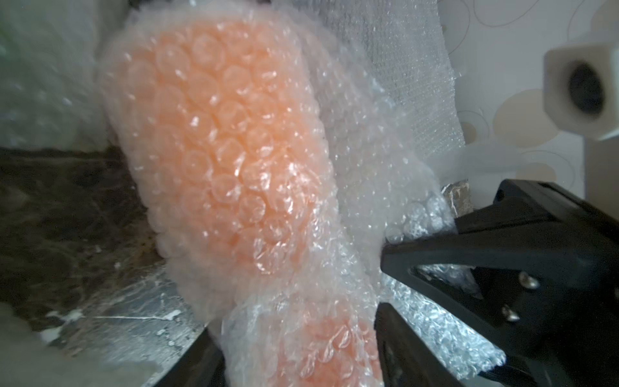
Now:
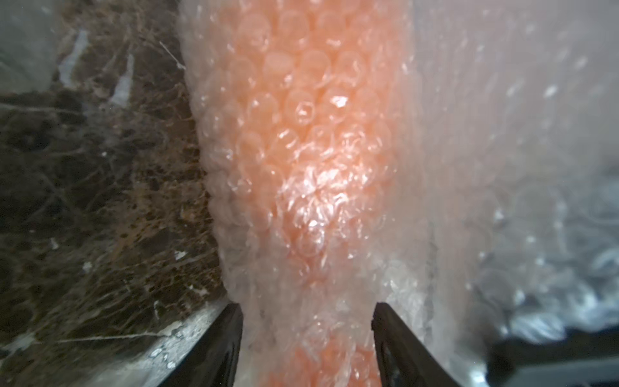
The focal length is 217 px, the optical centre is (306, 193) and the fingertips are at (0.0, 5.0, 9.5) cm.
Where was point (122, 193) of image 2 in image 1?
[143, 214]
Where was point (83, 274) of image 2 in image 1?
[115, 271]
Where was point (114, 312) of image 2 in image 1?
[134, 299]
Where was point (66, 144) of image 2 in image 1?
[109, 182]
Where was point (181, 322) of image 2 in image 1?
[180, 311]
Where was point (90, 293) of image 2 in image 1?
[118, 284]
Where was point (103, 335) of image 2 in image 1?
[125, 315]
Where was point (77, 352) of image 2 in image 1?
[107, 325]
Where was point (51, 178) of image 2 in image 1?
[98, 204]
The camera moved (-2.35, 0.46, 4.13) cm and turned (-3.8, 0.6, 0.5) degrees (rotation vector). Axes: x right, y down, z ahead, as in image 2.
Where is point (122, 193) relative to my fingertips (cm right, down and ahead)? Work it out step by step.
In image 1: (143, 214)
Lens distortion: small
Without the rotation = (143, 214) rotated by (3.8, -0.6, -0.5) degrees = (140, 201)
Shift in x = 140 - 122 = 18 px
Pixels from centre = 140 - 306 = -166 px
Depth = (focal length * move right - pixels from centre * move ahead) / shift = (217 * (-2.35) - (-166) * 4.13) / 18 = (-509.95 - (-685.58)) / 18 = 175.63 / 18 = 9.8 cm
Right of the camera = (x - centre x) * depth / focal length = (122 - 306) * 9.8 / 217 = -8.3 cm
Down from the camera = (y - centre y) * depth / focal length = (193 - 193) * 9.8 / 217 = 0.0 cm
Offset = (right, down, depth) - fingertips = (-8.3, 0.0, 9.8) - (0.0, 5.0, 9.5) = (-8.3, -5.0, 0.3) cm
If I closed now, would that point be between the fingertips? no
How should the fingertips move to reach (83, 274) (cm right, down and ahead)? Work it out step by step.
In image 1: (115, 271)
Lens distortion: small
Without the rotation = (115, 271) rotated by (3.8, -0.6, -0.5) degrees = (116, 257)
Shift in x = 116 - 83 = 33 px
Pixels from centre = 116 - 306 = -190 px
Depth = (focal length * move right - pixels from centre * move ahead) / shift = (217 * (-2.35) - (-190) * 4.13) / 33 = (-509.95 - (-784.7)) / 33 = 274.75 / 33 = 8.3 cm
Right of the camera: about -8.6 cm
Down from the camera: about 2.9 cm
Offset = (right, down, depth) - fingertips = (-8.6, 2.9, 8.3) - (0.0, 5.0, 9.5) = (-8.6, -2.1, -1.2) cm
If I closed now, would that point be between the fingertips? no
